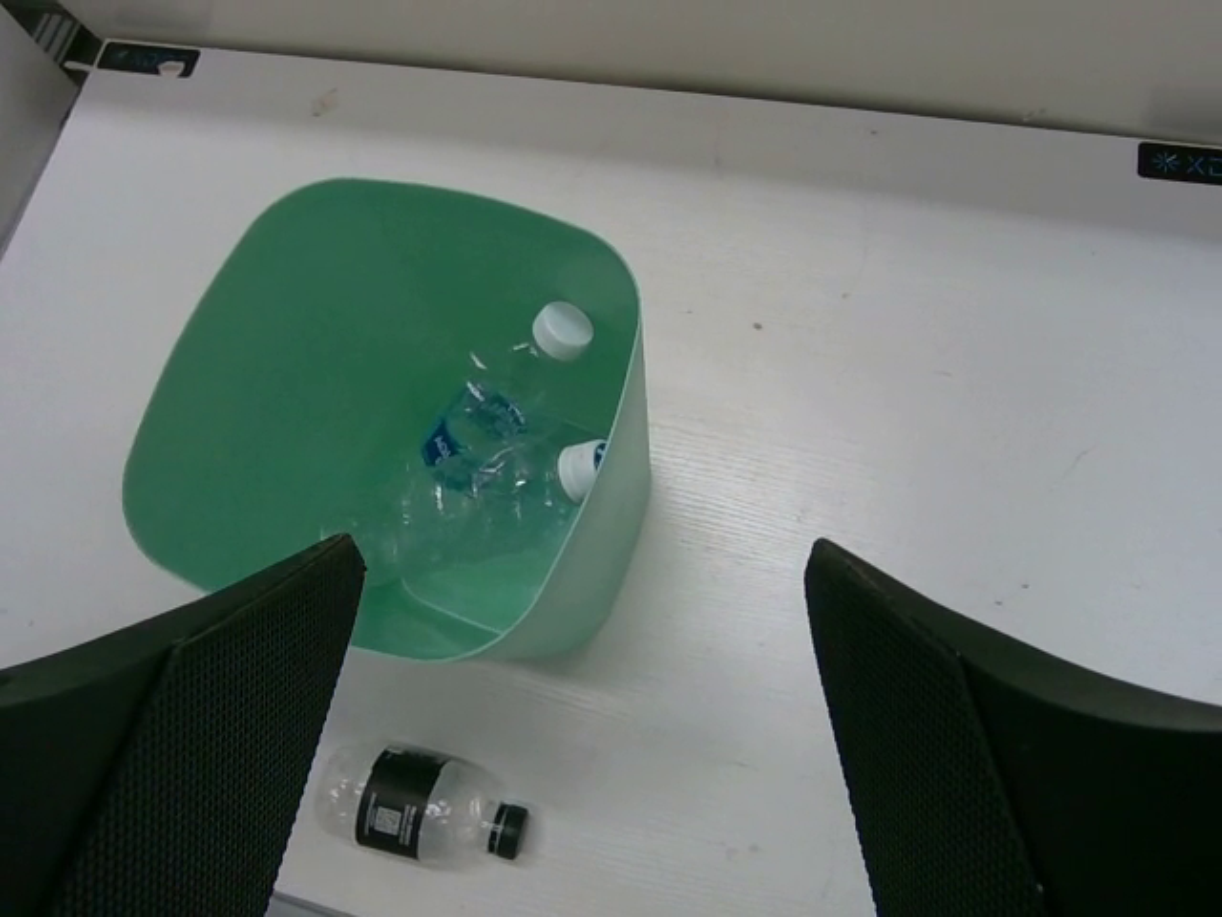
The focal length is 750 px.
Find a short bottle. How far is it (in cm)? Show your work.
Pixel: (413, 803)
Edge pixels: (324, 779), (523, 833)
Size in pixels = sqrt((523 - 324)^2 + (833 - 779)^2) = 206 px
True size: about 13.3 cm
Depth = focal length * true size / size in pixels = 750 * 13.3 / 206 = 48.4 cm
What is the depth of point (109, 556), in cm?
60.1
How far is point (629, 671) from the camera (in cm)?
53.1
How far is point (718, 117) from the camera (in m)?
0.649
